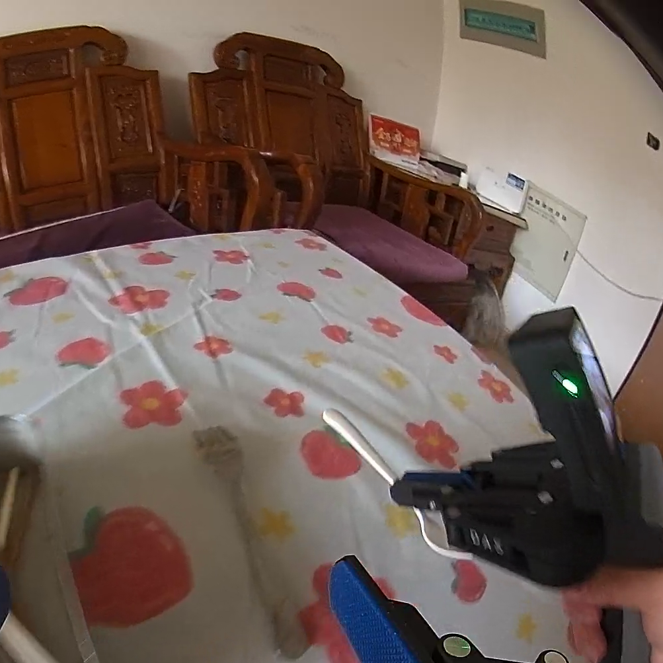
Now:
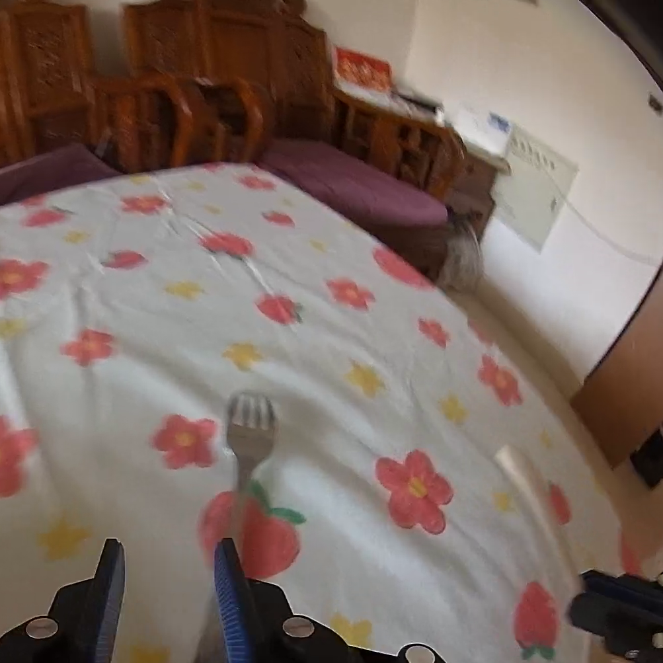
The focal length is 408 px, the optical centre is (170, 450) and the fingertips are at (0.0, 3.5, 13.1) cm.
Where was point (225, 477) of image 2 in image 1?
[313, 423]
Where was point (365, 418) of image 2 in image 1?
[397, 400]
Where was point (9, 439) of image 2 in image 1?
[168, 394]
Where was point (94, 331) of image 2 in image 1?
[214, 337]
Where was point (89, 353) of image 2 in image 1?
[214, 349]
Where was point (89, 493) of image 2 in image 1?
[227, 426]
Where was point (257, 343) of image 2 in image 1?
[324, 352]
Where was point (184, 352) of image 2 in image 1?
[277, 354]
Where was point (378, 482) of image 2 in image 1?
[408, 435]
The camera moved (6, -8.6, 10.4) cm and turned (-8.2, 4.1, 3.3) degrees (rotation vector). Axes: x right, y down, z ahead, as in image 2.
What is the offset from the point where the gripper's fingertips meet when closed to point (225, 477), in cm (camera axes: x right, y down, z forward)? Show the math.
In image 1: (313, 423)
Lens distortion: small
With the camera's turn undone = (313, 423) rotated by (8.2, -4.1, -3.3) degrees = (280, 357)
Disparity in y = 357 - 477 = -120 px
Pixels from centre = 357 - 450 = -93 px
Depth = (focal length * move down - pixels from centre * move ahead) / disparity = (408 * (-8.6) - (-93) * 10.4) / (-120) = (-3508.8 - (-967.2)) / (-120) = -2541.6 / (-120) = 21.2 cm
Right of the camera = (x - centre x) * depth / focal length = (225 - 170) * 21.2 / 408 = 2.9 cm
Down from the camera = (y - centre y) * depth / focal length = (477 - 450) * 21.2 / 408 = 1.4 cm
From the fingertips = (right, down, depth) - fingertips = (2.9, 1.4, 21.2) - (0.0, 3.5, 13.1) = (2.9, -2.1, 8.1) cm
Would the fingertips close on that exact spot? no
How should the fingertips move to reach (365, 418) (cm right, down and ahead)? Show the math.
In image 1: (397, 400)
Lens distortion: too large to triangulate
Estimated depth ~ 23.0 cm
Right of the camera ~ 12.0 cm
Down from the camera ~ -1.9 cm
From the fingertips = (right, down, depth) - fingertips = (12.0, -1.9, 23.0) - (0.0, 3.5, 13.1) = (12.0, -5.4, 9.9) cm
Would the fingertips close on that exact spot? no
